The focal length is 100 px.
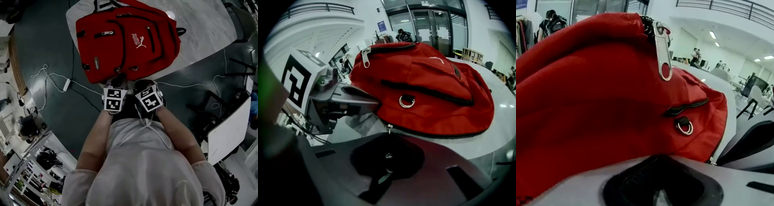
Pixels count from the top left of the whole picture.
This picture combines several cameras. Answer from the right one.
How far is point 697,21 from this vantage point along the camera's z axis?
302.6cm

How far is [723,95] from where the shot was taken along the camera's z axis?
0.231m

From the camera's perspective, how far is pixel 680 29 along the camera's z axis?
426.7cm

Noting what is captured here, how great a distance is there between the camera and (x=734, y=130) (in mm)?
181

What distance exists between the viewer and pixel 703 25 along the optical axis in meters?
3.122

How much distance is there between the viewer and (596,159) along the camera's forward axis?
83 mm

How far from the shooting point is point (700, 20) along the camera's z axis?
2.700 metres

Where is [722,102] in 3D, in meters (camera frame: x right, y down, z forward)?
(0.206, -0.004, 0.213)

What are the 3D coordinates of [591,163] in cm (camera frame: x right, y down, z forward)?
(-5.4, 5.8, 8.2)

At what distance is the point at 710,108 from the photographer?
18.8 centimetres

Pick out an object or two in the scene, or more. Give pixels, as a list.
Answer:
- D-ring [685, 129]
